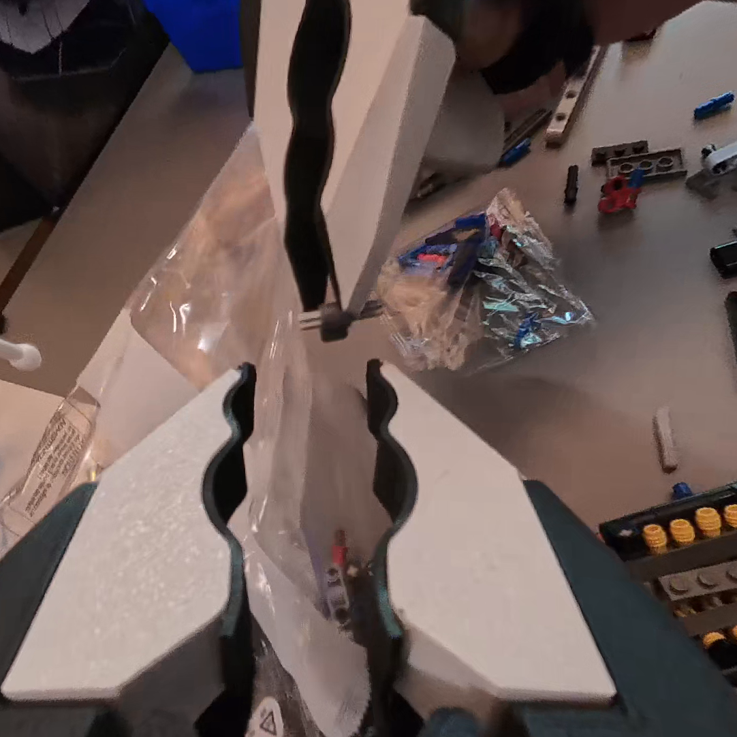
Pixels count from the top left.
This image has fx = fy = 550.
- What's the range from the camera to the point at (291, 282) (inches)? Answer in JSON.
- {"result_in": 8.0}
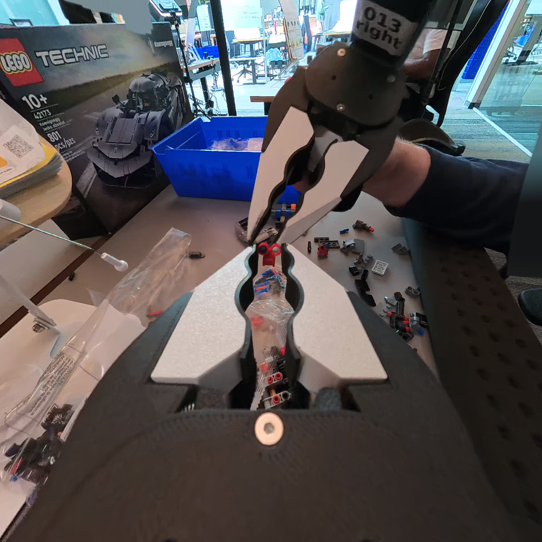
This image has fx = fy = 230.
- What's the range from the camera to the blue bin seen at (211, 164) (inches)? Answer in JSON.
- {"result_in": 16.4}
